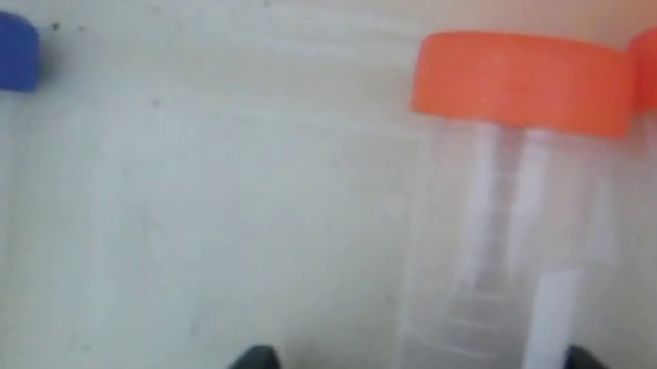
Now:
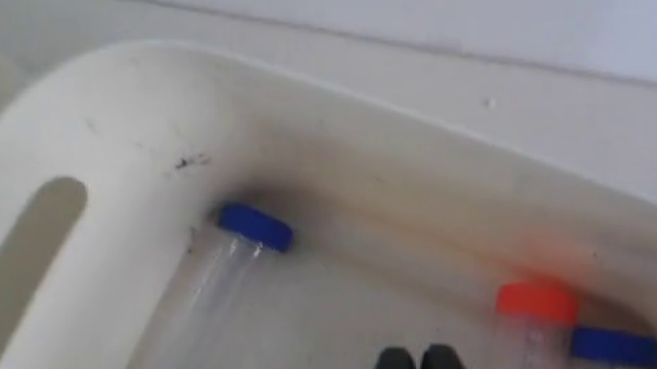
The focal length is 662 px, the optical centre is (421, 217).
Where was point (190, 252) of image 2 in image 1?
out of view
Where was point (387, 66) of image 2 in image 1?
out of view
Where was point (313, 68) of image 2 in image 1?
out of view
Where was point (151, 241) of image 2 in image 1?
out of view
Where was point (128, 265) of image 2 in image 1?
out of view
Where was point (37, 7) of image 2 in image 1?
out of view
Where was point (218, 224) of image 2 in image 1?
out of view
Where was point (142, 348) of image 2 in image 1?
out of view
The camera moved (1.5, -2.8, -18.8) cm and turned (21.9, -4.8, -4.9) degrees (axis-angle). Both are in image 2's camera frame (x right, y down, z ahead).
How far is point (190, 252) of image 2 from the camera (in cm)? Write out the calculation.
Match in image 1: out of view, so can't triangulate
Depth ≈ 30.9 cm
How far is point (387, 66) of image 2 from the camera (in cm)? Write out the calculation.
Match in image 1: out of view, so can't triangulate
Depth ≈ 34.7 cm
